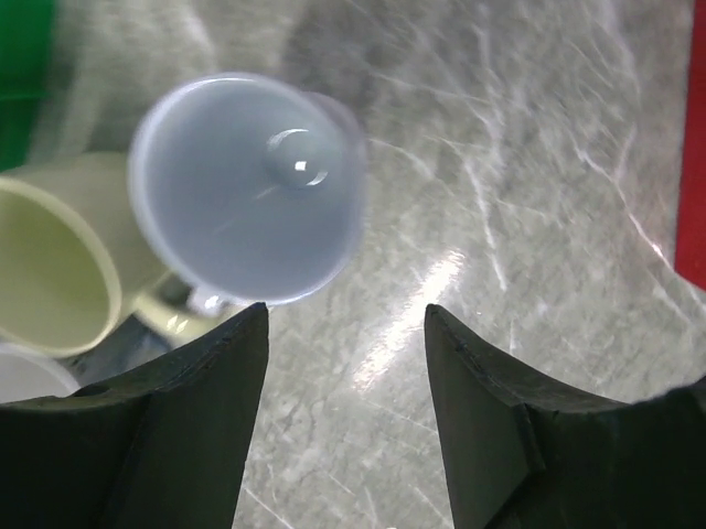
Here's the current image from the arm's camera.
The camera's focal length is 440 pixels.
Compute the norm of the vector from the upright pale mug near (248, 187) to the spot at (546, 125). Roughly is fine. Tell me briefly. It's about 0.15 meters.
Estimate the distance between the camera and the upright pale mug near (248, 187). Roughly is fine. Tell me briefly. That's 0.21 meters.
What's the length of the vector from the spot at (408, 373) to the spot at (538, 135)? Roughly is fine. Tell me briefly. My estimate is 0.17 meters.
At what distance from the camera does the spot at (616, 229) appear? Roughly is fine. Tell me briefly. About 0.24 meters.
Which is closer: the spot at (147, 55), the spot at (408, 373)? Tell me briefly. It's the spot at (147, 55).
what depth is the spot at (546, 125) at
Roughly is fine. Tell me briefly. Estimated at 0.22 meters.
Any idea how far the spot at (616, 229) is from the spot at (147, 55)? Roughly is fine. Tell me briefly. Just about 0.27 meters.
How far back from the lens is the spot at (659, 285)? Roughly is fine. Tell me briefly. Close to 0.25 meters.
